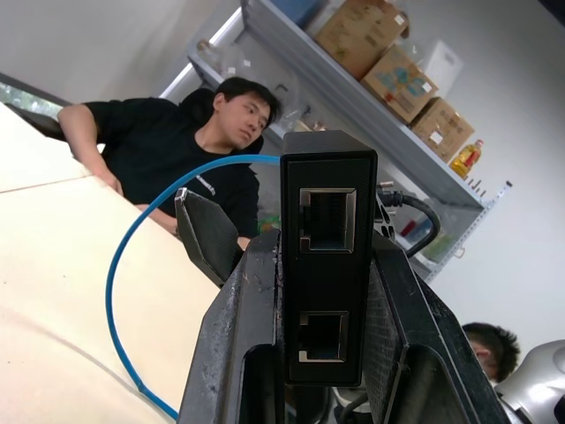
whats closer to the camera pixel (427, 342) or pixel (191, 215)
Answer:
pixel (427, 342)
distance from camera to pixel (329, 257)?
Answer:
7.8 cm
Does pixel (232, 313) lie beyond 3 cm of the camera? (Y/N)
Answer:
Y
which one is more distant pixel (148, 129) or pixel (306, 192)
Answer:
pixel (148, 129)
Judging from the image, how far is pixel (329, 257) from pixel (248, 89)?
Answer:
109.3 cm
